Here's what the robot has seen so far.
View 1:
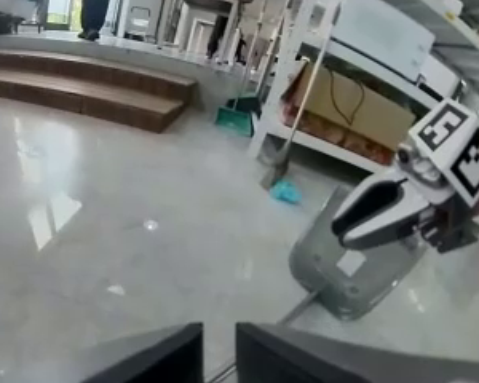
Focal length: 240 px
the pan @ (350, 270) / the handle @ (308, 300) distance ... 12.3 cm
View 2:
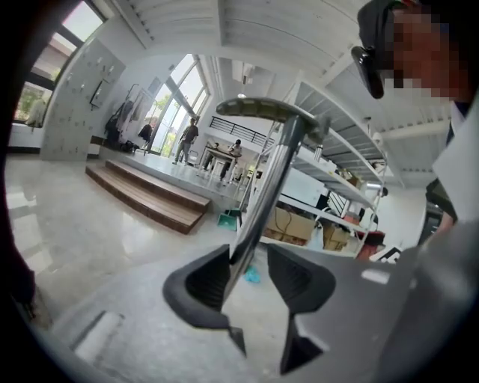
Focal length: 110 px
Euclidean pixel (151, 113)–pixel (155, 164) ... 205.8 cm
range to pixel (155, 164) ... 166.2 cm
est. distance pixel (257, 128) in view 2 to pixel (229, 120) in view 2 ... 182.4 cm
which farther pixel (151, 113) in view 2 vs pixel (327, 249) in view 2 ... pixel (151, 113) in view 2
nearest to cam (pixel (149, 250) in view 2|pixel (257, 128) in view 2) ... pixel (149, 250) in view 2
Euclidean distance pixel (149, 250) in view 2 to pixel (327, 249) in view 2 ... 167.5 cm
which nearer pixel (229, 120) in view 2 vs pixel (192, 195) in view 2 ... pixel (192, 195) in view 2
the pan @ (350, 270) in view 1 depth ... 50.8 cm
